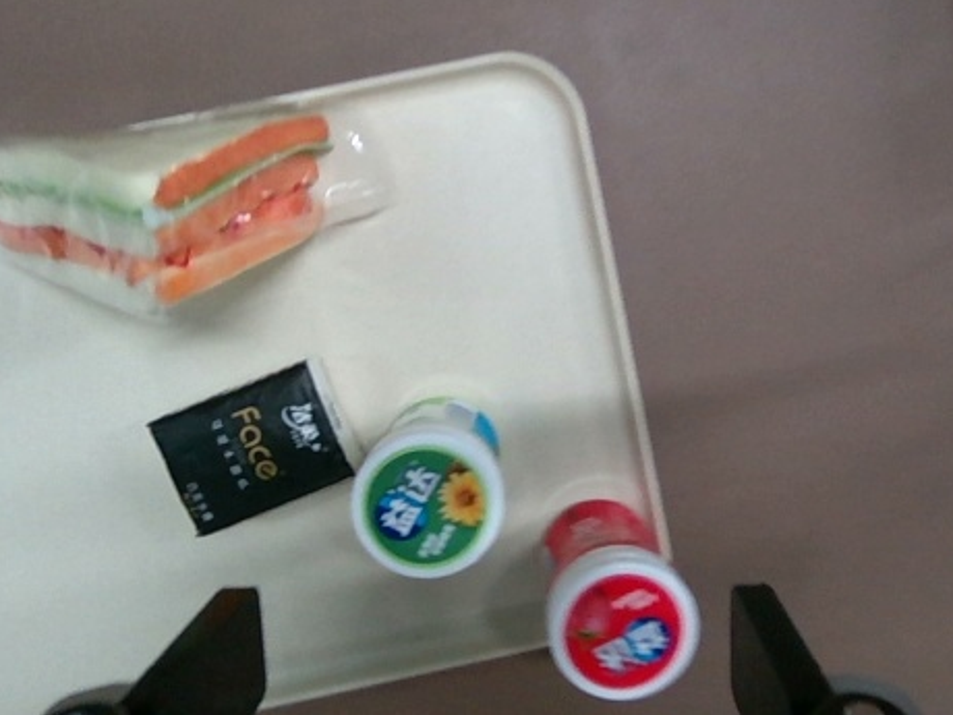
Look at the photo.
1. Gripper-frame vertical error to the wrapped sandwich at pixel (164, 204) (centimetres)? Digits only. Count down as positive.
-7.7
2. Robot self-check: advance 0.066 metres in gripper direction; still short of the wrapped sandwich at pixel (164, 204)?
yes
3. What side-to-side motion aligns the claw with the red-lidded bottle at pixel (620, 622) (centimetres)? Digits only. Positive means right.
3.4
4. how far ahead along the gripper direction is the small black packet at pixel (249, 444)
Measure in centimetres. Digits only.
17.5
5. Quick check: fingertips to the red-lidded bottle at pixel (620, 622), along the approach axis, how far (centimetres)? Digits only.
13.0
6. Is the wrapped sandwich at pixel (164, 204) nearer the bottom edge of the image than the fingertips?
no
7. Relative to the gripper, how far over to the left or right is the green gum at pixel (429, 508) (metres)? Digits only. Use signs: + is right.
-0.035
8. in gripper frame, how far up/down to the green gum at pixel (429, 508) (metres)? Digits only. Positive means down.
0.030
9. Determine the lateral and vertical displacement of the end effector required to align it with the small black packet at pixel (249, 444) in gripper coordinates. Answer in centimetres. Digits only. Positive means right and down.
(-11.8, 2.1)
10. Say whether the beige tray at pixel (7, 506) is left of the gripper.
yes
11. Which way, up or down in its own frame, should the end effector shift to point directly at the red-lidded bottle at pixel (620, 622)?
down
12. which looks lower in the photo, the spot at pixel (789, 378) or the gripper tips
the gripper tips
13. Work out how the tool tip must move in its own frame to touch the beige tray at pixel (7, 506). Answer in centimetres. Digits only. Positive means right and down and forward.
(-23.7, 5.6, 19.3)
